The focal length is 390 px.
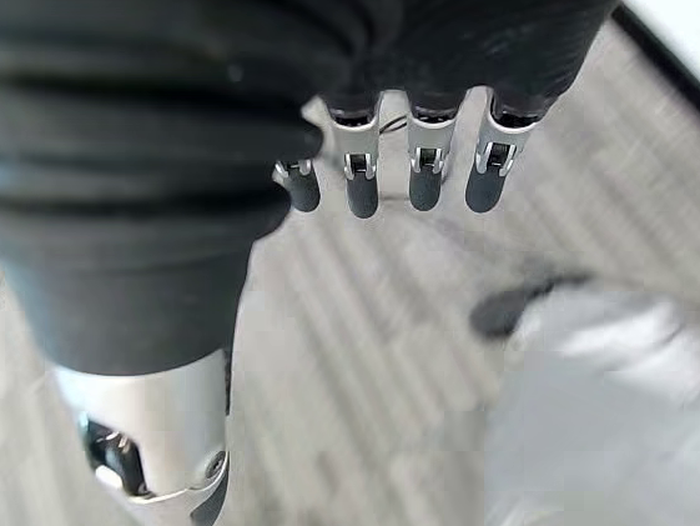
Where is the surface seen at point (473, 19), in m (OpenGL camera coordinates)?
(0.020, 0.039, -0.067)

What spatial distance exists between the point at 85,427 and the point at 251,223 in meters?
0.045

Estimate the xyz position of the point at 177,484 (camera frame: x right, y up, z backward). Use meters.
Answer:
(-0.034, -0.043, -0.075)

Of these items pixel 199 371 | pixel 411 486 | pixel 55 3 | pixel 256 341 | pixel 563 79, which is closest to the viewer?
pixel 55 3

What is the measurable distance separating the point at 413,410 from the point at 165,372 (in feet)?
1.864

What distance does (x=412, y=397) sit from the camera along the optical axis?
1.914ft

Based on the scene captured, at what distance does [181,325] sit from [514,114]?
11.0 centimetres

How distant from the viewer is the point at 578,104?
642 mm

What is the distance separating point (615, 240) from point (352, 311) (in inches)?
15.53

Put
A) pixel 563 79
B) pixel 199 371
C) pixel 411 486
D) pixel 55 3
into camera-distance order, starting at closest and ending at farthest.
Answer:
1. pixel 55 3
2. pixel 199 371
3. pixel 563 79
4. pixel 411 486

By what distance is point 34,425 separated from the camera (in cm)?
76.4

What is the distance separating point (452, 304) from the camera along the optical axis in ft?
1.980

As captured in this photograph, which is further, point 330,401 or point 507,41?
point 330,401

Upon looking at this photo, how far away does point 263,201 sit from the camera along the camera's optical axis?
6.4 cm

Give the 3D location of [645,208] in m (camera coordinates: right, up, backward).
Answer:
(0.417, 0.076, -0.575)

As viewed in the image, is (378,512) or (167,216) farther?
(378,512)

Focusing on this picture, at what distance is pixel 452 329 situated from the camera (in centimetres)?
59.4

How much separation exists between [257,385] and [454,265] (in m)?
0.378

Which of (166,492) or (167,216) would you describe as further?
(166,492)

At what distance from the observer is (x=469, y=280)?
606mm

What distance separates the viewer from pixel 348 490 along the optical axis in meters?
0.575

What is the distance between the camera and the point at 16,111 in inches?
1.67

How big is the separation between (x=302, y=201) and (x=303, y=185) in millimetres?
15
